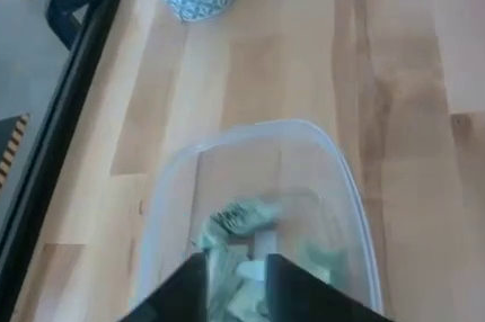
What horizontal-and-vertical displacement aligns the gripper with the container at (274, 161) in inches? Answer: right 1.3 and up 0.2
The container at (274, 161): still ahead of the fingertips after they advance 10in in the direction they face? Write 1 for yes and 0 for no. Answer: 0
